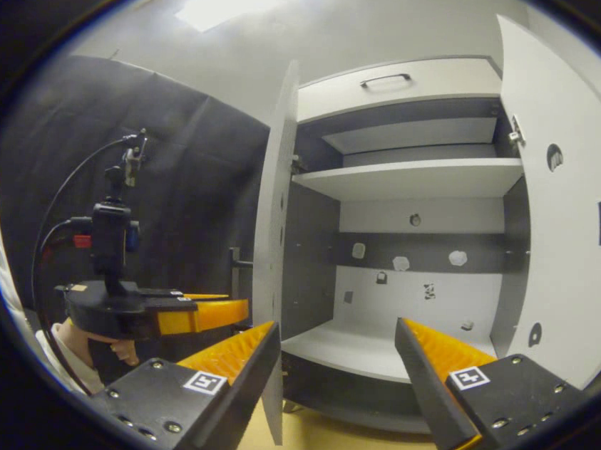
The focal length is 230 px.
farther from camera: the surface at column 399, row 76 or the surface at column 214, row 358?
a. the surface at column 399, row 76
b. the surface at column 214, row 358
a
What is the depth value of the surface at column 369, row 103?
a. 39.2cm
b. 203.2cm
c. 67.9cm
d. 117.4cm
a
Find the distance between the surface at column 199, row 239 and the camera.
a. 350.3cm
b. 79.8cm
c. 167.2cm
b
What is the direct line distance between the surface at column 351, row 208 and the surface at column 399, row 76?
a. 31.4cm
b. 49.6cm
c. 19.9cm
b
